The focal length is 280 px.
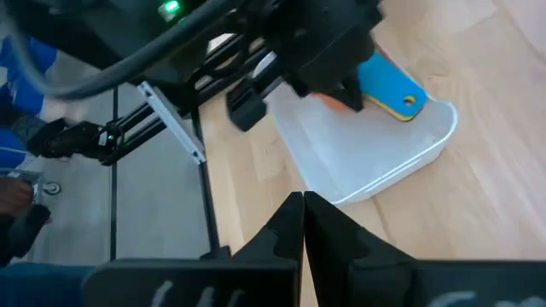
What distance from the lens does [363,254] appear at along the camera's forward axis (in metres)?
0.059

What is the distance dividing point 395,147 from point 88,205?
254.7cm

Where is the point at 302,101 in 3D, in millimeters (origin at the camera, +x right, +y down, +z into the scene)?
(39, -74, 381)

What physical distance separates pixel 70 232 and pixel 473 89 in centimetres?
283.8

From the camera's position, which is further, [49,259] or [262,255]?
[49,259]

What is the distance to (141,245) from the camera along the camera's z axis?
5.704 ft

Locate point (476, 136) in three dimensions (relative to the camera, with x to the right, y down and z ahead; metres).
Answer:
(0.195, -0.018, 0.264)

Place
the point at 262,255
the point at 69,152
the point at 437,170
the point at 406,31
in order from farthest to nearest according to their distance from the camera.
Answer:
the point at 69,152 > the point at 406,31 > the point at 437,170 > the point at 262,255

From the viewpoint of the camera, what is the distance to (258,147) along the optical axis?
404mm

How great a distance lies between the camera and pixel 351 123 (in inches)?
13.20

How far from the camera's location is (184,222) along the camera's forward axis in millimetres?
1572

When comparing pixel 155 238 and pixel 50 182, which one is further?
pixel 50 182

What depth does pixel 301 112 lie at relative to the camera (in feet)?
1.238

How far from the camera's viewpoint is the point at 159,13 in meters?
0.131

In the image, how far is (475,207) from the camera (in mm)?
252

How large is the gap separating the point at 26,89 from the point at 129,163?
1.440 meters
